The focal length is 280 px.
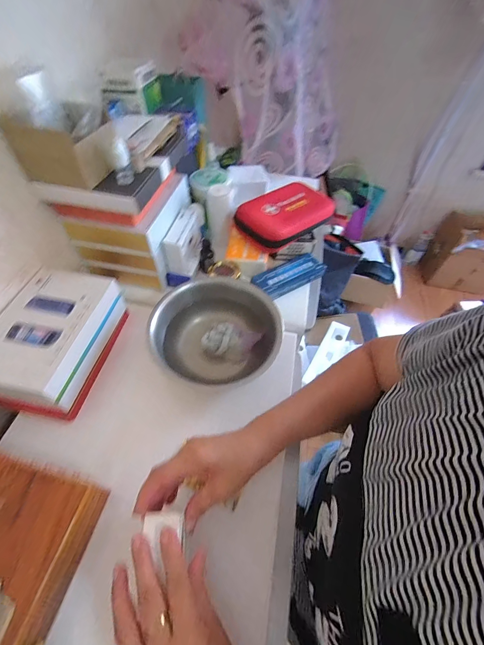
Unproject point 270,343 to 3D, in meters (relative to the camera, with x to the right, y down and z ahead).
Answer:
(0.050, 0.034, 0.500)

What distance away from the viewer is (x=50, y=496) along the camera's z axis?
0.323 metres

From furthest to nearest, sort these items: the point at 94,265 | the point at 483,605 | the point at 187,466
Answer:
the point at 94,265 → the point at 187,466 → the point at 483,605

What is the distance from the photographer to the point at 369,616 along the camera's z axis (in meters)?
0.219

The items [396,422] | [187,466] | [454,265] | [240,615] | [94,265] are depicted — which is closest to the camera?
[396,422]

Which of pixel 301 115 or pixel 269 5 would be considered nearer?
pixel 269 5

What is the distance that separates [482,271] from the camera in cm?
168.9

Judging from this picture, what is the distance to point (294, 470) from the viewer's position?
0.458 meters

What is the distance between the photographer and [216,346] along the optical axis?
1.493ft

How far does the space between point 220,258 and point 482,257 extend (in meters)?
1.671

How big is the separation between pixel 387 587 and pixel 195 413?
1.239 feet

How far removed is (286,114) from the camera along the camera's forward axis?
713mm

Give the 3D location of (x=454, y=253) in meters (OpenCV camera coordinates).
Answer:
(1.217, -0.403, 1.630)

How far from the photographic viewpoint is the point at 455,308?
1.167 m

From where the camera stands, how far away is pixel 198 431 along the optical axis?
52.9cm

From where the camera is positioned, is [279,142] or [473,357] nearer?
[473,357]

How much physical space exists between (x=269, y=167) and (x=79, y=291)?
69.3 cm

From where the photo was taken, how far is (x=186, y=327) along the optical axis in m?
0.487

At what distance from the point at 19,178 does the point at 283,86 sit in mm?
598

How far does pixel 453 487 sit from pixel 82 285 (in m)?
0.492

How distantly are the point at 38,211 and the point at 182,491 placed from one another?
0.457m

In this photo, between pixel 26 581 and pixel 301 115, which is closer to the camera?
pixel 26 581

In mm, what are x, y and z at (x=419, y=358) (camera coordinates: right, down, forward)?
(187, 36, 306)
